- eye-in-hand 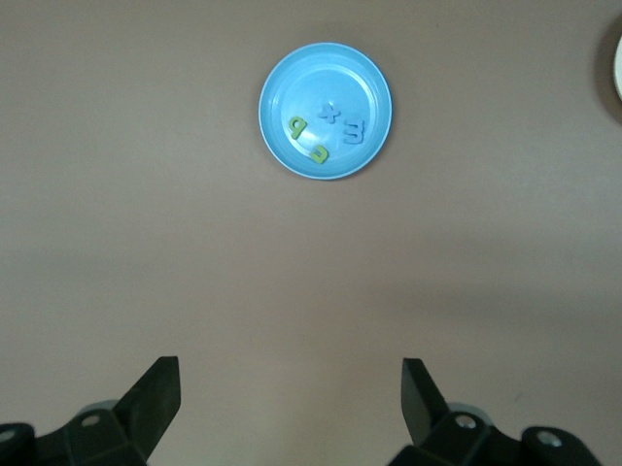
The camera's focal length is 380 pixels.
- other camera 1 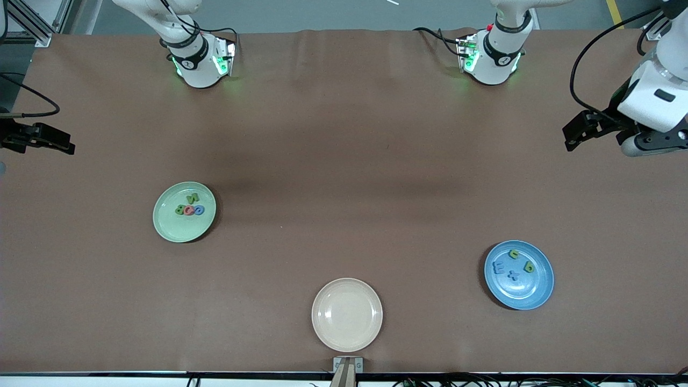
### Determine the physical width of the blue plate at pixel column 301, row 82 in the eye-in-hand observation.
Around 20.1 cm, I'd say.

